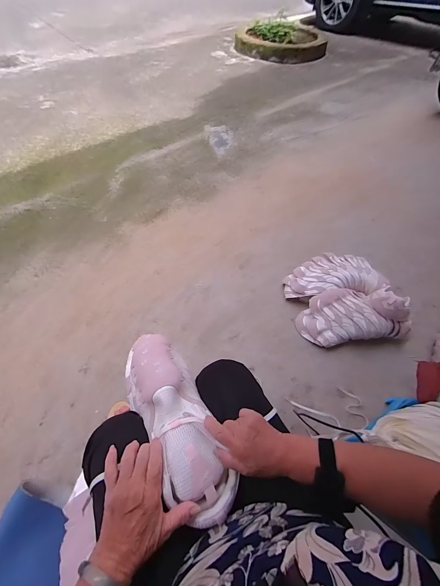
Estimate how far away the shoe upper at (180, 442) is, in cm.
45.9
